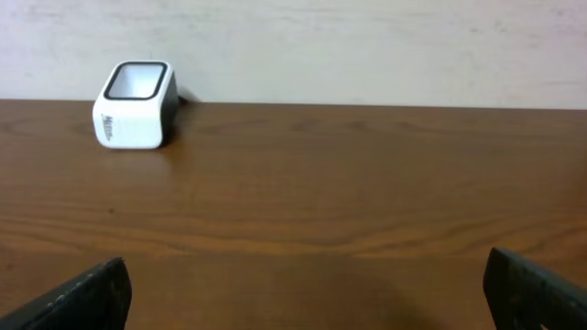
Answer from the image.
The distance between the lens and the point at (404,146) is 49.6 cm.
Measured from the camera, the point at (186,178) is 42.6 cm away.
Of the point at (171,312) and the point at (154,59), the one farther from the camera is the point at (154,59).
Between the point at (370,241) and the point at (269,73), the one that comes first in depth is the point at (370,241).
Measured from the camera, the point at (243,74) is 58.5 cm away.
